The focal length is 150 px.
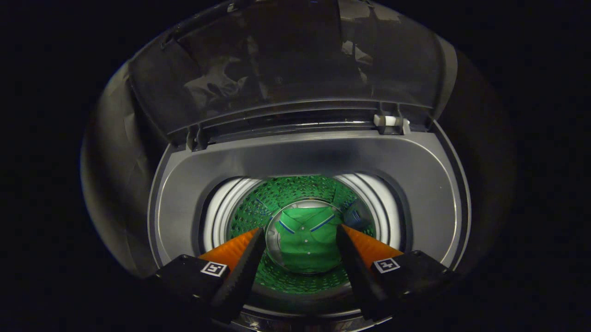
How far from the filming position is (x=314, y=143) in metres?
0.125

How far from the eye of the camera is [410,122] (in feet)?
0.392

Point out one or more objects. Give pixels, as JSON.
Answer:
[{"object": "raised lid", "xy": [295, 64]}, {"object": "green shirt", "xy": [307, 242]}]

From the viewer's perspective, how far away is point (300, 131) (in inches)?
5.11

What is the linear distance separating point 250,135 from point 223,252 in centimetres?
12.6

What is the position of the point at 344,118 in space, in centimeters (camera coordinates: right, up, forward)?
(4.3, 5.5, 13.1)

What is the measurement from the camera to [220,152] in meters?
0.134

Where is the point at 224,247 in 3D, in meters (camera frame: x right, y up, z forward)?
(-0.064, -0.078, 0.097)

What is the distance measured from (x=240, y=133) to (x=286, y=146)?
0.184 feet

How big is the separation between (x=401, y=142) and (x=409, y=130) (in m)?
0.019

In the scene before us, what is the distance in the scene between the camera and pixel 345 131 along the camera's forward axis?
0.123 meters

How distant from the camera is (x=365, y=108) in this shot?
118 mm

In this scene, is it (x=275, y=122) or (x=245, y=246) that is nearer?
(x=245, y=246)

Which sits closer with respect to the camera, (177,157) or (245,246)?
(245,246)

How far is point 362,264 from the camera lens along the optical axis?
7.3 cm

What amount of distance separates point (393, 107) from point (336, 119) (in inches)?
2.38

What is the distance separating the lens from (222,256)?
0.083 meters
